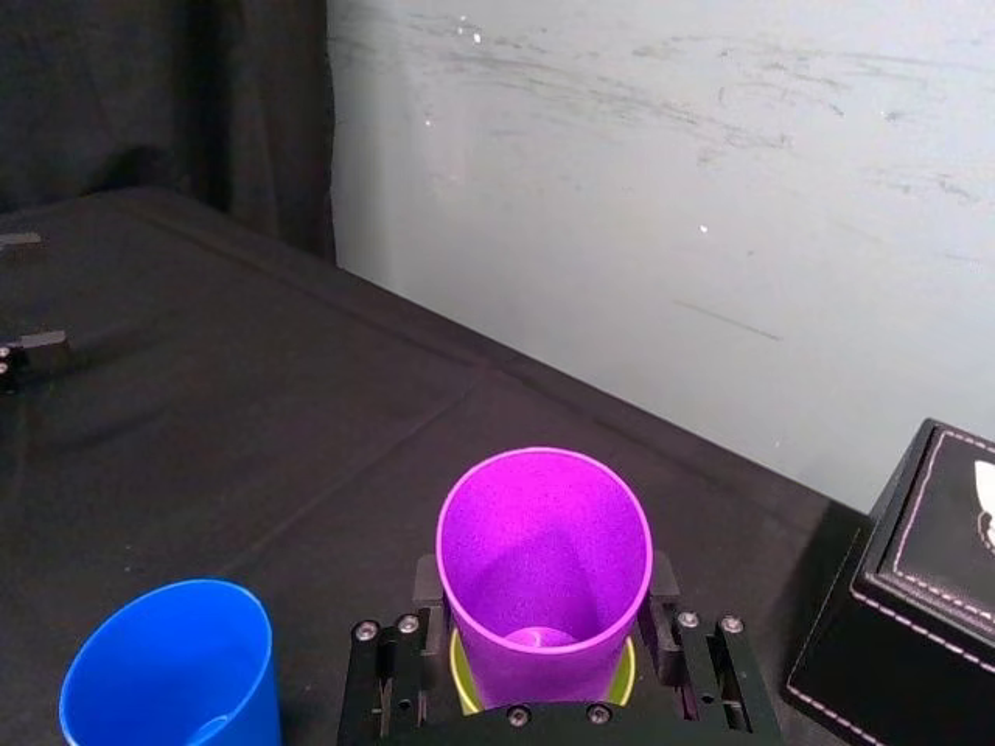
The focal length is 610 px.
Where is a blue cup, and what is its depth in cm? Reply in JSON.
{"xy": [168, 667], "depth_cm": 23.6}
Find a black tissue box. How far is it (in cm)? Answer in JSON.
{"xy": [918, 608], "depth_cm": 21.7}
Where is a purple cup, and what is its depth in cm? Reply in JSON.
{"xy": [544, 568], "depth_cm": 20.1}
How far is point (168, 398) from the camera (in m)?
0.436
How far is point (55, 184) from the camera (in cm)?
70.4
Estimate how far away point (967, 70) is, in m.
0.445
